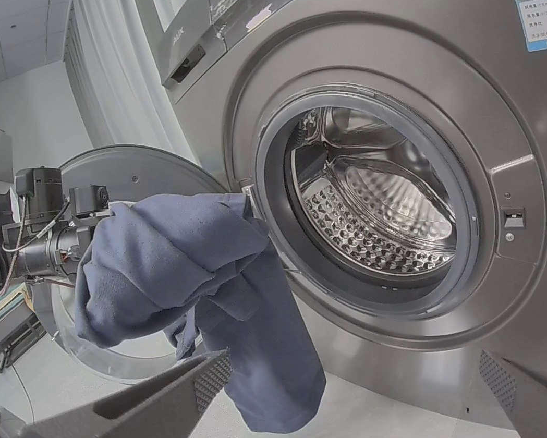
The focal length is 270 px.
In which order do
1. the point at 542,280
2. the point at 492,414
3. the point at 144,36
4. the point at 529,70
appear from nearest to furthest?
the point at 529,70, the point at 542,280, the point at 492,414, the point at 144,36

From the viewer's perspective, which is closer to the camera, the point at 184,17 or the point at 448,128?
the point at 448,128

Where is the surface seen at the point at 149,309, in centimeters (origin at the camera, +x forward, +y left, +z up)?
(20.8, 9.9, -6.9)

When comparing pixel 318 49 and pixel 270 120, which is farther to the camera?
pixel 270 120

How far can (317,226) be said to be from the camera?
0.501 meters

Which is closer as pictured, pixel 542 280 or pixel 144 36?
pixel 542 280

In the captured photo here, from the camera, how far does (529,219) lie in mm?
163

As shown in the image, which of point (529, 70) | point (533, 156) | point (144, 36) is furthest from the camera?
point (144, 36)

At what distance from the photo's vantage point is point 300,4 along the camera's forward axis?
220 mm

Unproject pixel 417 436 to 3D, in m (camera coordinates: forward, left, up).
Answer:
(0.393, -0.255, -0.440)

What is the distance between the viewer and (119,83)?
5.667ft

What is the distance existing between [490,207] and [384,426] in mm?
523

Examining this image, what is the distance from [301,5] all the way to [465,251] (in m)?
0.295

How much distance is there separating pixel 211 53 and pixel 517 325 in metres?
0.513

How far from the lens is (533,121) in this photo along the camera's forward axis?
5.11 inches

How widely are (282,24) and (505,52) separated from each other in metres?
0.212

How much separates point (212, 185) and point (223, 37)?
0.220 metres

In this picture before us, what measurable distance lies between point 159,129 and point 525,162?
1.705 meters

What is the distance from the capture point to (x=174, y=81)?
1.476 feet

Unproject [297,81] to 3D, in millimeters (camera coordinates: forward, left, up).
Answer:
(285, -21, 154)

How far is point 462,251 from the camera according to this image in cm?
22.5

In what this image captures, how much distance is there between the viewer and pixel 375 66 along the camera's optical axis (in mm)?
212

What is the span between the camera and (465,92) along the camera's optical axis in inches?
6.41
